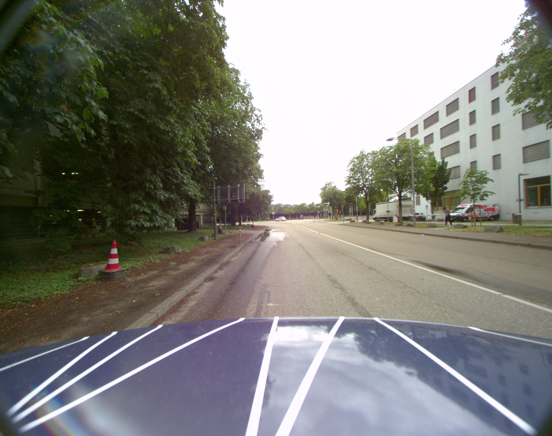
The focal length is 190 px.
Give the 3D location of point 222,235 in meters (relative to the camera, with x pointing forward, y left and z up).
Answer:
(17.90, 5.05, -1.38)

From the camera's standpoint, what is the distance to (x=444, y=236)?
1194 centimetres

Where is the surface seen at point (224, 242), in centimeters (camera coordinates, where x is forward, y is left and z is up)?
(1365, 372, -156)

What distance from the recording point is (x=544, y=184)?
912 inches

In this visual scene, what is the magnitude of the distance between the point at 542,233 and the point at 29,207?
25.9 m

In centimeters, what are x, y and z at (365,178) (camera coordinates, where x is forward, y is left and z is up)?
(2711, -1242, 580)

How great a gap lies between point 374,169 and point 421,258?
24583mm

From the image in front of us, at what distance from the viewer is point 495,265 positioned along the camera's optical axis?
6.06m

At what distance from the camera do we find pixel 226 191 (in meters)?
14.3

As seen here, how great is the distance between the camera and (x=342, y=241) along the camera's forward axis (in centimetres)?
1286

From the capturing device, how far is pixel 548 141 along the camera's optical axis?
68.6 ft

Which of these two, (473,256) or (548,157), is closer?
(473,256)

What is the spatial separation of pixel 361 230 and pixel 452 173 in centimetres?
2484

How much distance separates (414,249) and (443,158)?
1218 inches

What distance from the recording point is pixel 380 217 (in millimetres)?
35763

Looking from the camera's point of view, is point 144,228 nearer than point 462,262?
Yes

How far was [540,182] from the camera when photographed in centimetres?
2334

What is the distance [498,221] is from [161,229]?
121 ft

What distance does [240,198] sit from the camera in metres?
13.9

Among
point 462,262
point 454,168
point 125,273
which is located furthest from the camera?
point 454,168

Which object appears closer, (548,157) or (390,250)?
(390,250)

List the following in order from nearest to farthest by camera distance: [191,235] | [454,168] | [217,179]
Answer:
[191,235], [217,179], [454,168]

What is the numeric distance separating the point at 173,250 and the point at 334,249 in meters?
7.60
